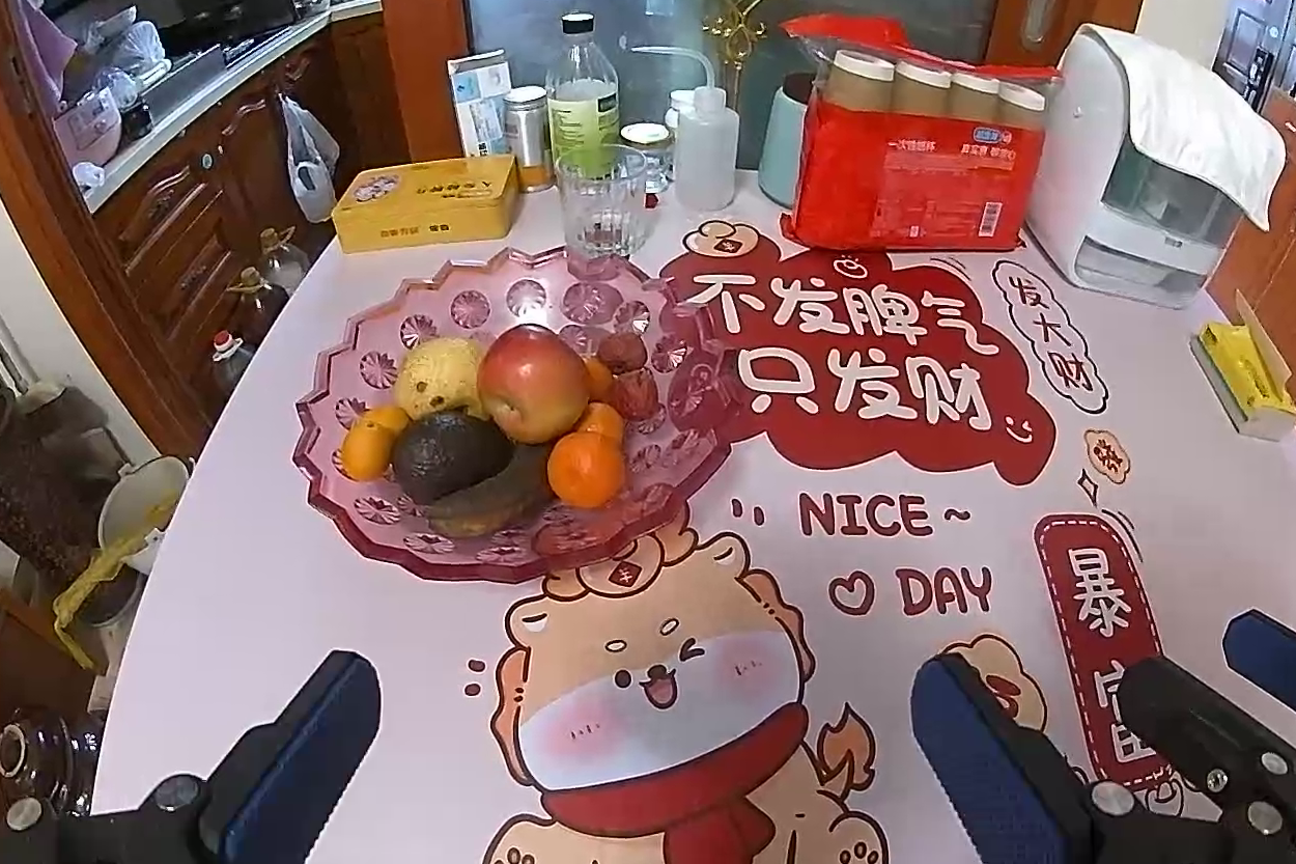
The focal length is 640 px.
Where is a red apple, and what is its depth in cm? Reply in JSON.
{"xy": [535, 381], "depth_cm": 35.2}
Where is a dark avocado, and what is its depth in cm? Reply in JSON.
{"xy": [448, 451], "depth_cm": 35.7}
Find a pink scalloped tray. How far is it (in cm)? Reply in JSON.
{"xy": [673, 451], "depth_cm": 38.0}
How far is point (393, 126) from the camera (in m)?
1.84
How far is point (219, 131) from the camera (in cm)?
114.9
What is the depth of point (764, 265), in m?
0.56
